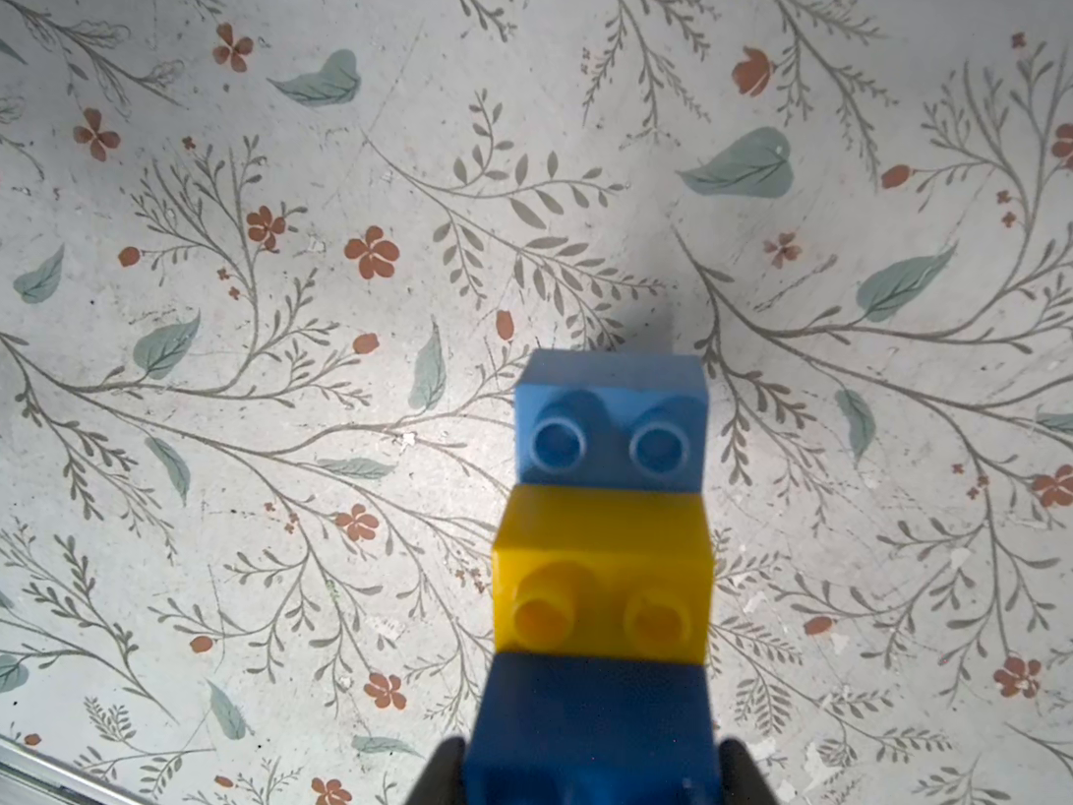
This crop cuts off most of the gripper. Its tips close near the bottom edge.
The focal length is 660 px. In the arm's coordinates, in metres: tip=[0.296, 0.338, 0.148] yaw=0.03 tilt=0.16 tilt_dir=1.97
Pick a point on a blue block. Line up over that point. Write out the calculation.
Blue block: pixel (590, 766)
Where the gripper would land: (602, 776)
Offset right in the image ≈ -0.001 m
Offset up in the image ≈ 0.015 m
Image right, in the arm's axes = (cos(yaw), sin(yaw)) = (cos(0.03), sin(0.03)) = (1.000, 0.030)
Image up, in the arm's axes = (-sin(yaw), cos(yaw)) = (-0.030, 1.000)
Move = offset right × image right + offset up × image up = -0.001 × (1.000, 0.030) + 0.015 × (-0.030, 1.000) = (-0.001, 0.015) m
New position = tip + move = (0.296, 0.338) + (-0.001, 0.015) = (0.295, 0.353) m
Length of the move = √((-0.001)² + 0.015²) = 0.015 m
Lined up before moving (within 0.02 m)? 0.015 < 0.02, so yes
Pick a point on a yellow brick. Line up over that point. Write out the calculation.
Yellow brick: pixel (603, 556)
Where the gripper would land: (602, 776)
Offset right in the image ≈ 0.000 m
Offset up in the image ≈ 0.029 m
Image right, in the arm's axes = (cos(yaw), sin(yaw)) = (cos(0.03), sin(0.03)) = (1.000, 0.030)
Image up, in the arm's axes = (-sin(yaw), cos(yaw)) = (-0.030, 1.000)
Move = offset right × image right + offset up × image up = 0.000 × (1.000, 0.030) + 0.029 × (-0.030, 1.000) = (-0.001, 0.029) m
New position = tip + move = (0.296, 0.338) + (-0.001, 0.029) = (0.295, 0.367) m
Length of the move = √((-0.001)² + 0.029²) = 0.029 m
Lined up before moving (within 0.02 m)? 0.029 ≥ 0.02, so no
